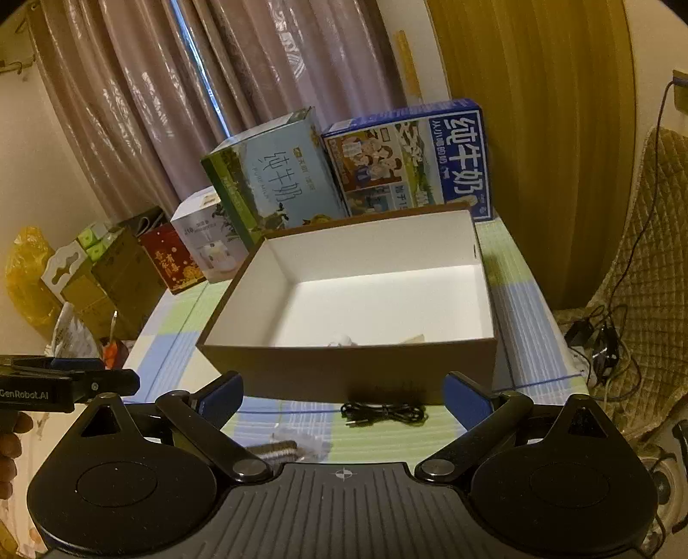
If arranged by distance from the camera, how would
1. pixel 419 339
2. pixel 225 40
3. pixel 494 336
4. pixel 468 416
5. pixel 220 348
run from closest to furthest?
pixel 468 416
pixel 494 336
pixel 220 348
pixel 419 339
pixel 225 40

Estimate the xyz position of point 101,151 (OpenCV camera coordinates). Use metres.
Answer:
(-1.421, -0.857, 1.340)

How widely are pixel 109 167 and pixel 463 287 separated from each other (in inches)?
78.44

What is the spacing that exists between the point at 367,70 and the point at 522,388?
1.34 m

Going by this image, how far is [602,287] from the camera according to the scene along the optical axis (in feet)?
2.25

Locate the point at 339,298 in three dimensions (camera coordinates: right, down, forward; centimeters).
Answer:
(-0.7, 0.2, 53.7)

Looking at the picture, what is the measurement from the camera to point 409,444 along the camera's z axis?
327mm

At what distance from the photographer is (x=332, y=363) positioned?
323 millimetres

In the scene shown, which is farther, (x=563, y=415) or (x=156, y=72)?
(x=156, y=72)

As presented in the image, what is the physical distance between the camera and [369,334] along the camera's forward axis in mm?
462

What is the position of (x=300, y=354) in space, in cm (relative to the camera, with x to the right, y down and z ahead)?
(-4.4, 5.9, 32.2)

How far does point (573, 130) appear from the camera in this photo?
0.50m

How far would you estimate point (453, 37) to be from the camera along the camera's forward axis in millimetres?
421

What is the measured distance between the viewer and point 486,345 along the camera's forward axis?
0.852ft

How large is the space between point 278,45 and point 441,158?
107.1cm

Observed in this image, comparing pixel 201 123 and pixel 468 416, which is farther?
pixel 201 123

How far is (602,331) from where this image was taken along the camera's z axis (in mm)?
557

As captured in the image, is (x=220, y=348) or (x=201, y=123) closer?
(x=220, y=348)

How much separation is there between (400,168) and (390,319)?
0.27 m

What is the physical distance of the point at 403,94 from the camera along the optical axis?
118.6 centimetres

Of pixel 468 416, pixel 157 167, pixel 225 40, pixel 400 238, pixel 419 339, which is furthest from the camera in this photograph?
pixel 157 167

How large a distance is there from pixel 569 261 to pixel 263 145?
823mm

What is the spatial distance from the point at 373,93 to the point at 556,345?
1.28 meters
